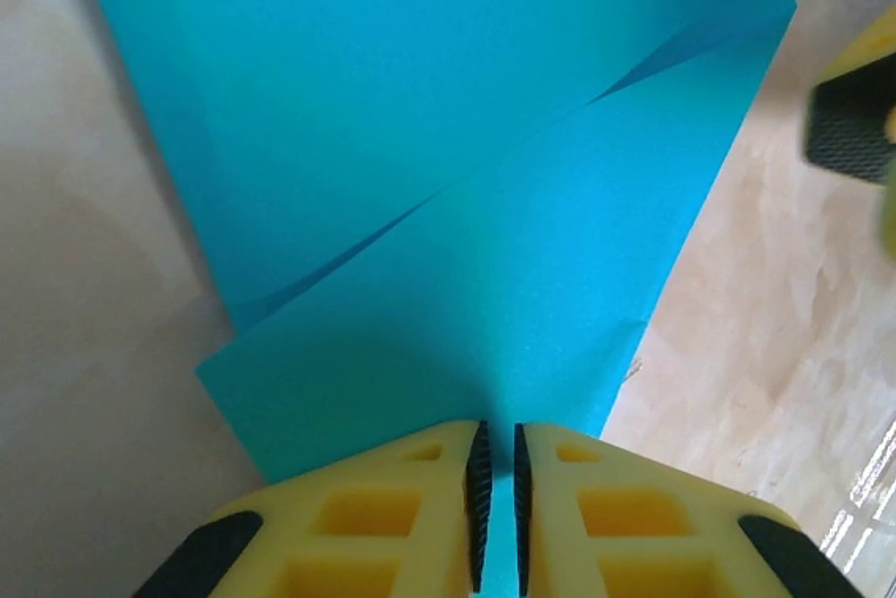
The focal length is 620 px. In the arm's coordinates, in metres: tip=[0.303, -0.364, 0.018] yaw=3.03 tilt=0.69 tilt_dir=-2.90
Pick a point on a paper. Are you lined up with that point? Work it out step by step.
Paper: pixel (474, 76)
Going straight down, the gripper lands at: (499, 451)
Error right in the picture: about -0.004 m
Error up in the picture: about 0.055 m
Picture right, in the arm's axes = (cos(yaw), sin(yaw)) = (cos(3.03), sin(3.03)) = (-0.994, 0.111)
Picture up, in the arm's axes = (-sin(yaw), cos(yaw)) = (-0.111, -0.994)
Move = error right * picture right + error up * picture up = -0.004 * (-0.994, 0.111) + 0.055 * (-0.111, -0.994) = (-0.002, -0.055) m
New position = tip + move = (0.303, -0.364) + (-0.002, -0.055) = (0.301, -0.419) m
Distance to move = sqrt((-0.002)^2 + (-0.055)^2) = 0.055 m
Lined up (within 0.02 m)? 0.055 >= 0.02, so no
